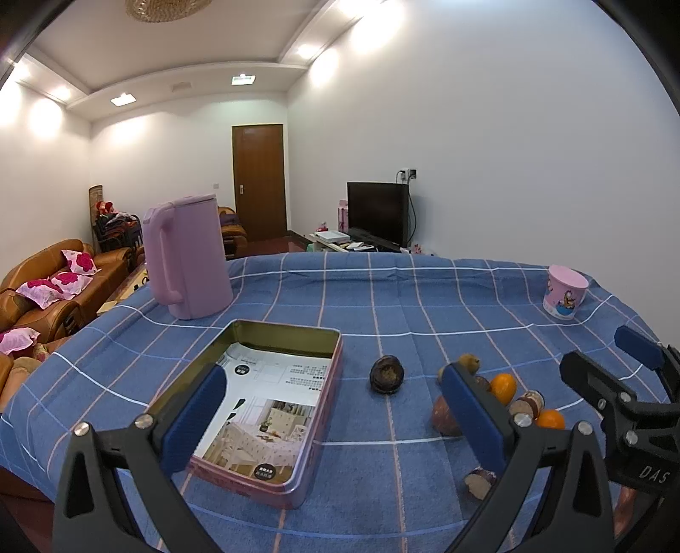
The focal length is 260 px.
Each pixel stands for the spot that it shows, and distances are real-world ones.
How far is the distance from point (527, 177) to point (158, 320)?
1.474 metres

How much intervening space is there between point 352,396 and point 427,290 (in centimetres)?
29.3

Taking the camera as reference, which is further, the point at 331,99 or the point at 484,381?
the point at 331,99

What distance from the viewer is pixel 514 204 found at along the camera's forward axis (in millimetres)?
1015

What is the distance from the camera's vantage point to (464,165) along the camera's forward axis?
4.040ft

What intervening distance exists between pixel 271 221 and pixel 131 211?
2488 millimetres

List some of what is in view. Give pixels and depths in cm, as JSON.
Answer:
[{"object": "shallow rectangular pink metal tin", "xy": [272, 404], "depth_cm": 25.3}]

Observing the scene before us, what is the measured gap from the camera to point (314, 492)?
0.531ft

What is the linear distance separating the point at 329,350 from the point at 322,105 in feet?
10.659

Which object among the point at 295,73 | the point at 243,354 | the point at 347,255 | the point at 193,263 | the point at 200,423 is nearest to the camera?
the point at 200,423

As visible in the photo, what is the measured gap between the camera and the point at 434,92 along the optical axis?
3.984ft

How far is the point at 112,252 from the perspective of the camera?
2533 mm

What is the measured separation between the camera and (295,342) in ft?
1.071

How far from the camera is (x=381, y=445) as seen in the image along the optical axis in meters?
0.204

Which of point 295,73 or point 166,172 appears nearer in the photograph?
point 295,73

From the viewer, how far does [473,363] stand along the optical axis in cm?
27.5

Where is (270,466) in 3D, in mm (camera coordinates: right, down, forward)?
(-54, 151, 183)

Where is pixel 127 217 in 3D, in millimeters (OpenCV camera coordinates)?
(-3052, -1097, 2853)
